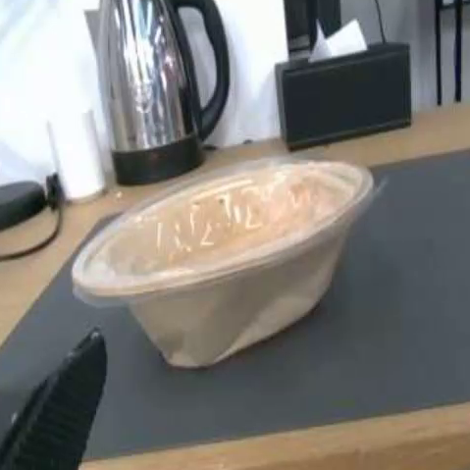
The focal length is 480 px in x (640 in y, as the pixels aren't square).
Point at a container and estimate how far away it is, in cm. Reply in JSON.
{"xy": [252, 266], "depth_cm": 25.8}
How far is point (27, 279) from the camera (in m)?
0.519
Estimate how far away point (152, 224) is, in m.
0.360
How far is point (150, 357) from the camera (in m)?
0.341
